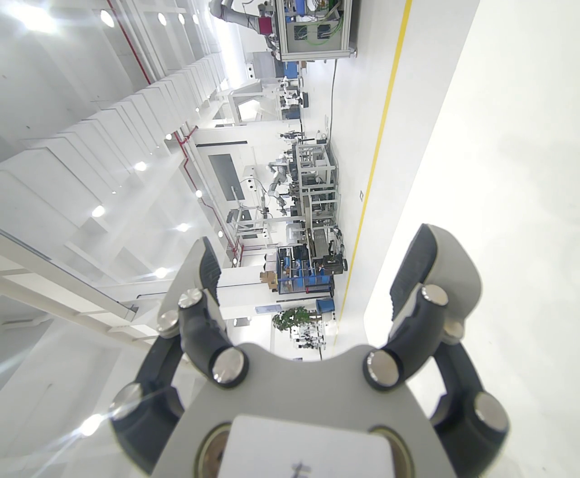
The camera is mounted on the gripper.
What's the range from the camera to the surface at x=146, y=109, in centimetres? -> That's 342.1 cm.
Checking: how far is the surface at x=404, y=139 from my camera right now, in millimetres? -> Its depth is about 1656 mm.
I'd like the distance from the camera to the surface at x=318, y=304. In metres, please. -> Somewhere near 5.768 m.
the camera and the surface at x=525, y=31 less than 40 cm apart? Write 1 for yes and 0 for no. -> 1
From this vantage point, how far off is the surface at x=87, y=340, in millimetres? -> Roughly 3775 mm from the viewpoint.
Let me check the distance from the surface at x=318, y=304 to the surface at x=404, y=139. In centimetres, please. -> ~512.8 cm
